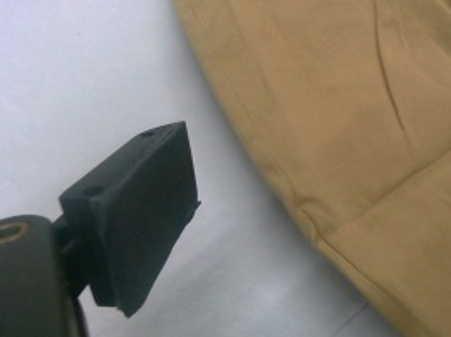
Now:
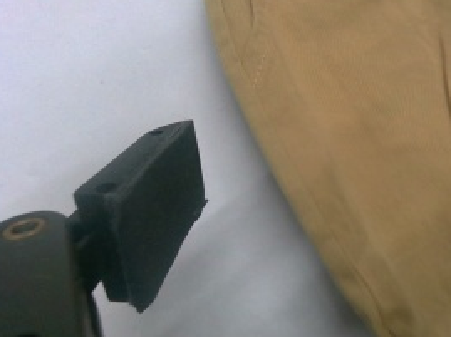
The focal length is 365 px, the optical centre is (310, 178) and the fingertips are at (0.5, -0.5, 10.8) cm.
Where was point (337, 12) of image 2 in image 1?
out of view
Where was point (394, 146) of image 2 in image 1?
[329, 85]
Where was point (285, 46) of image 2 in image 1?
[238, 6]
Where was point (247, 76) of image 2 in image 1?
[209, 44]
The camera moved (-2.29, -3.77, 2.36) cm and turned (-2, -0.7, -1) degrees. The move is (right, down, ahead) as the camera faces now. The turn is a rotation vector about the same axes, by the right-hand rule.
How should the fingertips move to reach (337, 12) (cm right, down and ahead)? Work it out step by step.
Match in image 1: out of view, so can't triangulate
Estimated depth ≈ 17.2 cm
Right of the camera = (x − centre x) × depth / focal length = (337 − 310) × 17.2 / 365 = 1.3 cm
Down from the camera = (y − centre y) × depth / focal length = (12 − 178) × 17.2 / 365 = -7.8 cm
From the fingertips = (right, down, depth) − fingertips = (1.3, -7.8, 17.2) − (0.5, -0.5, 10.8) = (0.8, -7.3, 6.4) cm
If I closed now, would that point be between the fingertips? no
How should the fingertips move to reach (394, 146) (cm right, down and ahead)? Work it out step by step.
Match in image 1: (329, 85)
Lens distortion: small
Corrected for the turn = (329, 85) rotated by (2, 0.7, 1) degrees = (335, 72)
Disparity in y = 72 − 146 = -74 px
Pixels from centre = 72 − 178 = -106 px
Depth = (focal length × move down − pixels from centre × move ahead) / disparity = (365 × (-3.77) − (-106) × 2.36) / (-74) = (-1376.05 − (-250.16)) / (-74) = -1125.89 / (-74) = 15.2 cm
Right of the camera = (x − centre x) × depth / focal length = (394 − 310) × 15.2 / 365 = 3.5 cm
Down from the camera = (y − centre y) × depth / focal length = (146 − 178) × 15.2 / 365 = -1.3 cm
From the fingertips = (right, down, depth) − fingertips = (3.5, -1.3, 15.2) − (0.5, -0.5, 10.8) = (3.0, -0.8, 4.4) cm
If I closed now, would that point be between the fingertips? no
